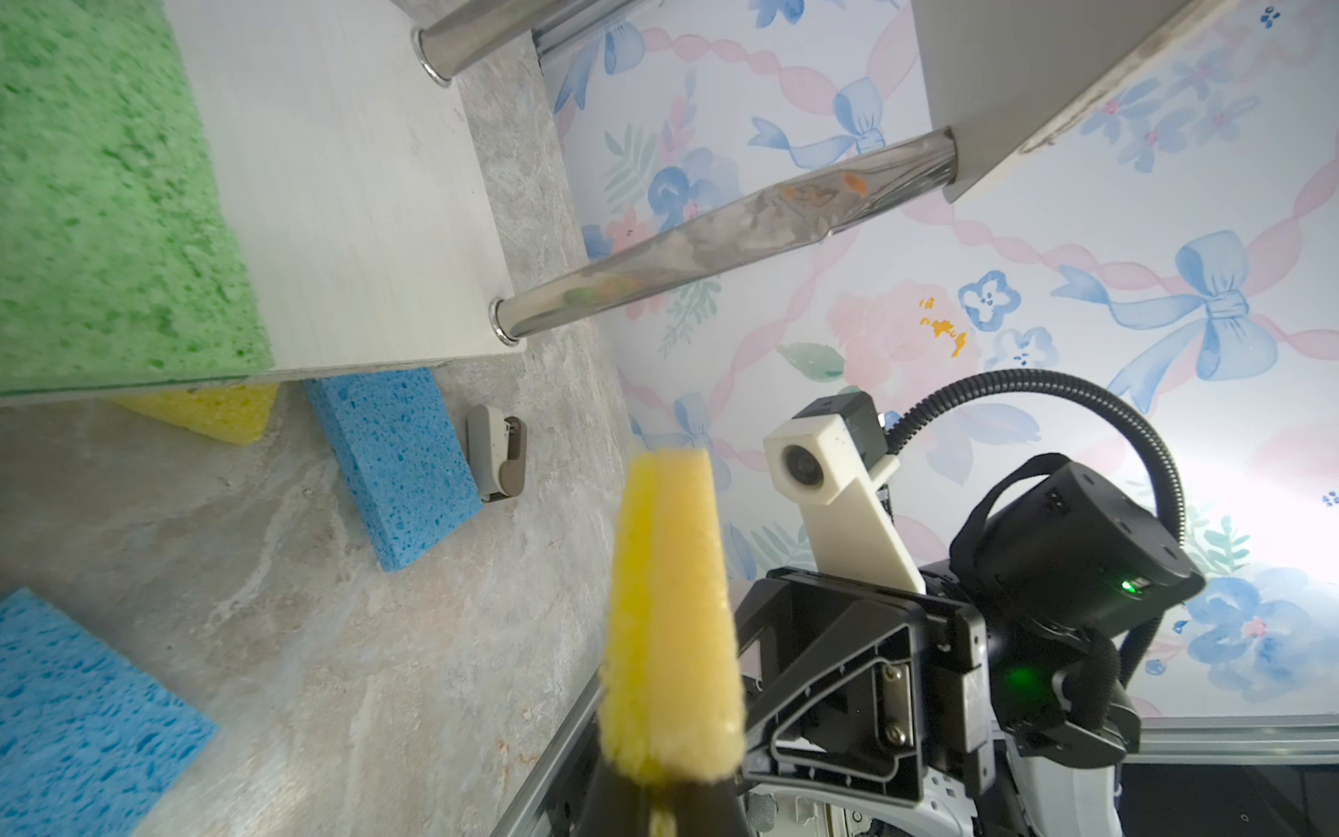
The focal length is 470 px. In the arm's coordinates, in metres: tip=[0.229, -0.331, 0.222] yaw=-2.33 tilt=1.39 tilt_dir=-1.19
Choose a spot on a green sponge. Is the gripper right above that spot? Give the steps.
Green sponge: pixel (127, 300)
Where the gripper would land: (142, 734)
Error right in the image ≈ -0.081 m
Error up in the image ≈ 0.085 m
Image right, in the arm's axes = (cos(yaw), sin(yaw)) = (cos(-2.33), sin(-2.33)) = (-0.688, -0.725)
Image up, in the arm's axes = (-sin(yaw), cos(yaw)) = (0.725, -0.688)
Move = error right * image right + error up * image up = -0.081 * (-0.688, -0.725) + 0.085 * (0.725, -0.688) = (0.117, 0.000) m
Goal = tip + move = (0.229, -0.331) + (0.117, 0.000) = (0.346, -0.331) m
Length of the move = sqrt(0.117^2 + 0.000^2) = 0.117 m
Lined up (within 0.02 m)? 0.117 >= 0.02, so no
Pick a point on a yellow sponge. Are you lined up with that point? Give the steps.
Yellow sponge: pixel (225, 413)
Where the gripper would land: (142, 734)
Error right in the image ≈ -0.030 m, after correcting for the viewing angle (in raw pixels, the point is right of the landing spot)
Error up in the image ≈ 0.107 m
Image right, in the arm's axes = (cos(yaw), sin(yaw)) = (cos(-2.33), sin(-2.33)) = (-0.688, -0.725)
Image up, in the arm's axes = (-sin(yaw), cos(yaw)) = (0.725, -0.688)
Move = error right * image right + error up * image up = -0.030 * (-0.688, -0.725) + 0.107 * (0.725, -0.688) = (0.098, -0.052) m
Goal = tip + move = (0.229, -0.331) + (0.098, -0.052) = (0.327, -0.383) m
Length of the move = sqrt(0.098^2 + (-0.052)^2) = 0.111 m
Lined up (within 0.02 m)? 0.111 >= 0.02, so no
